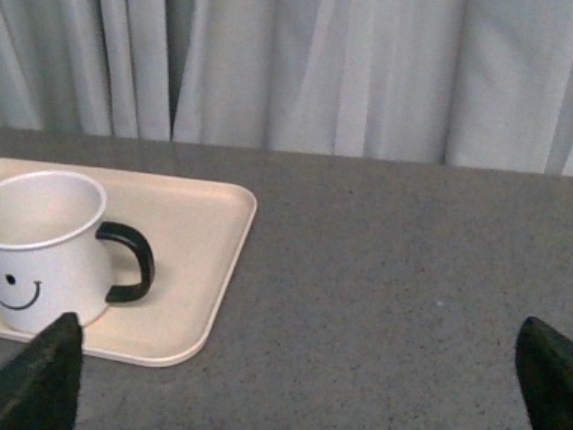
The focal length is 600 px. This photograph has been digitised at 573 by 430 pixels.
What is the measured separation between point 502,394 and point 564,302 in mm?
117

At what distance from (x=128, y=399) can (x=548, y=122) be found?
0.446 m

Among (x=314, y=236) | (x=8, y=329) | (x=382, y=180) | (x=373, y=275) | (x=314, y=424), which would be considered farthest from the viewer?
(x=382, y=180)

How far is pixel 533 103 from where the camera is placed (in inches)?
22.24

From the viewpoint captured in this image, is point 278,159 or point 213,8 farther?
point 278,159

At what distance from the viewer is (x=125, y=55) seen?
0.614m

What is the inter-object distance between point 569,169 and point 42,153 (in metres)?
0.556

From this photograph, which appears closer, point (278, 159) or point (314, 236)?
point (314, 236)

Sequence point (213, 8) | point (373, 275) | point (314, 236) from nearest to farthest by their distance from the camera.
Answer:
point (373, 275) < point (314, 236) < point (213, 8)

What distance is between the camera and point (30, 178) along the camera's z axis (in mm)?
430

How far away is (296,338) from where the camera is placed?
16.77 inches

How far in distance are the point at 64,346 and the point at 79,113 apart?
2.099ft

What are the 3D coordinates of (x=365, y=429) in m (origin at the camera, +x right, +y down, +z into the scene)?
(0.047, 0.129, 0.367)

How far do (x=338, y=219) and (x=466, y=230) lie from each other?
11.4 centimetres

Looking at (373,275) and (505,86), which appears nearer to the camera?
(373,275)

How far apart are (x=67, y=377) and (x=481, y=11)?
529 millimetres

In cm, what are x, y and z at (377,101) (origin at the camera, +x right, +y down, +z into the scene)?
(9.1, -11.4, 61.0)

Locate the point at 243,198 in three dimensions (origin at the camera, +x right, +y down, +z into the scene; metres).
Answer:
(-0.041, -0.016, 0.569)

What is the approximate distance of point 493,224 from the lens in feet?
1.818

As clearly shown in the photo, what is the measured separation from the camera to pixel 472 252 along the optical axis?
0.517m

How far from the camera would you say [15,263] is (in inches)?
14.49

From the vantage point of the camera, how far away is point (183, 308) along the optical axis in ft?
1.469

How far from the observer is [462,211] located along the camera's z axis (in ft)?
1.870
